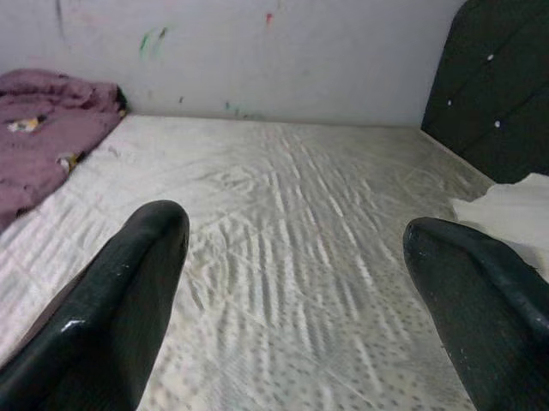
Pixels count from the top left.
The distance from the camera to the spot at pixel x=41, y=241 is 690 mm.
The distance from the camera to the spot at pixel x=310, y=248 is 741 mm.
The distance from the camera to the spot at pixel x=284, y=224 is 809 mm.
